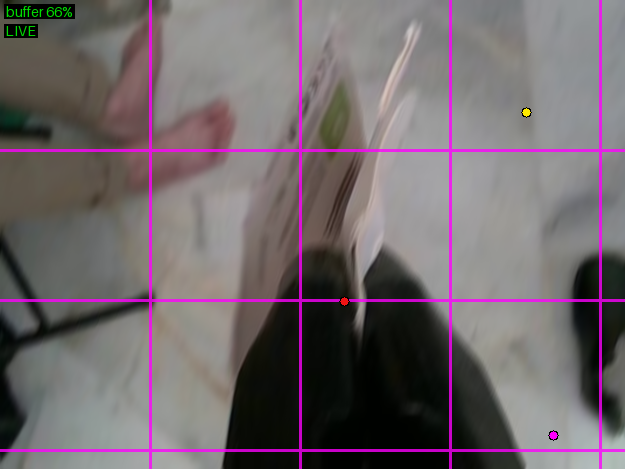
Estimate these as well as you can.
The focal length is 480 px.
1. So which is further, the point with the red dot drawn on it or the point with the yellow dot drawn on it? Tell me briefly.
The point with the yellow dot drawn on it is deeper.
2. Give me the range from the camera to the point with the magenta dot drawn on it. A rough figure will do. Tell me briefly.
60 centimeters from the camera.
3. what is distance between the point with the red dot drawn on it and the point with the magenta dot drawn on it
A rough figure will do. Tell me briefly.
That's roughly 67 centimeters.
